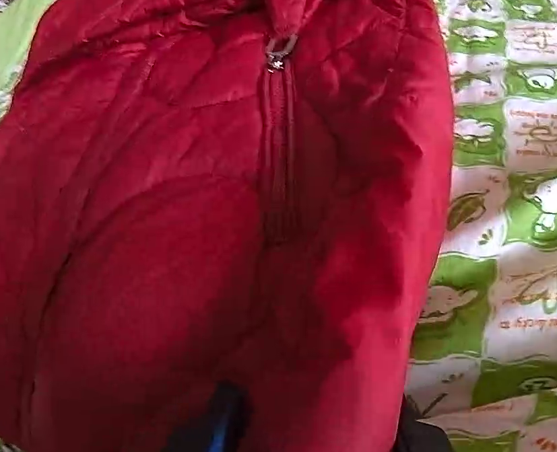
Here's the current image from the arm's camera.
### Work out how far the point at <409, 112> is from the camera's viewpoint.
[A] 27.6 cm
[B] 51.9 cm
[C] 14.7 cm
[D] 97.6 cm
[C]

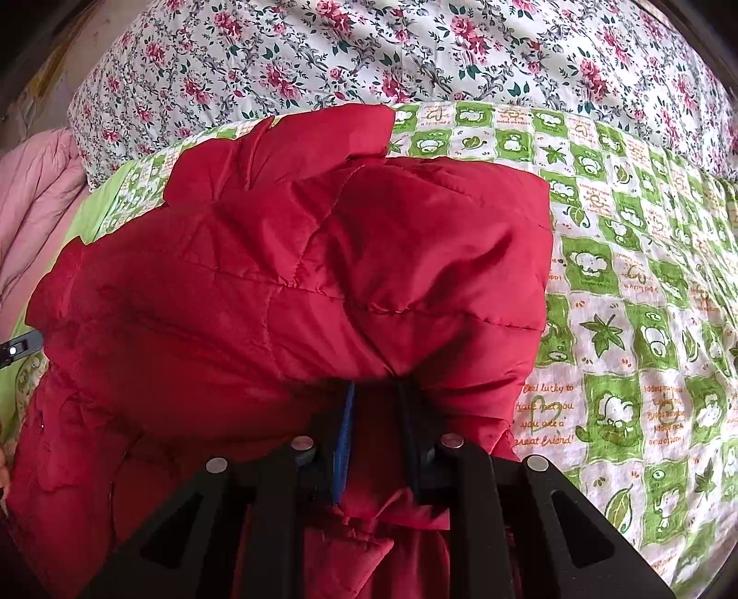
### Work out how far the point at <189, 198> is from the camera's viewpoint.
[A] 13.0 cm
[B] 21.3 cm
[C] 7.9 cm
[B]

